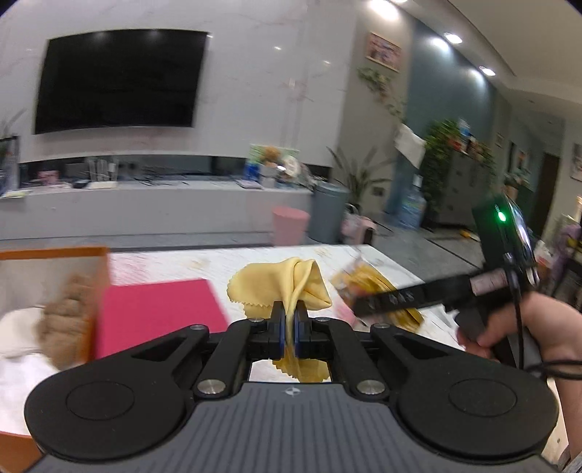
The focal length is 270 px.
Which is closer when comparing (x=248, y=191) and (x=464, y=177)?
(x=248, y=191)

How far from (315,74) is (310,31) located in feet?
1.25

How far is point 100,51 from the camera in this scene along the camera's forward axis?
1.02 meters

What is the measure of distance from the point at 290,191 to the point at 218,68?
100.8cm

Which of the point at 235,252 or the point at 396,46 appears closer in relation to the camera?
the point at 235,252

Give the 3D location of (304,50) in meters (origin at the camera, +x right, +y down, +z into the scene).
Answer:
(0.088, -1.465, 1.663)

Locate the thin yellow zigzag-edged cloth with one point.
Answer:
(287, 280)

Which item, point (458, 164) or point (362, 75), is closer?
point (362, 75)

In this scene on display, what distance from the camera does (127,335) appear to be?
0.19 m

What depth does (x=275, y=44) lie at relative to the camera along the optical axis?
5.137 ft

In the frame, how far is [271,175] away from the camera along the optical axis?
6.078 feet

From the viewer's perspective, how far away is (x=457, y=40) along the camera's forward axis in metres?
2.02

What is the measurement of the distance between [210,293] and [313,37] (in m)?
2.16

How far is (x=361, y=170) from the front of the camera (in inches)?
89.92

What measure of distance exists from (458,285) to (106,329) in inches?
11.70

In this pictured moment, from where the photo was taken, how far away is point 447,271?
5.705 feet

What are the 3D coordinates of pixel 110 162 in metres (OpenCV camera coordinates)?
(-1.191, -0.541, 1.430)

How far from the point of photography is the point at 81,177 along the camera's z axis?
4.536 ft
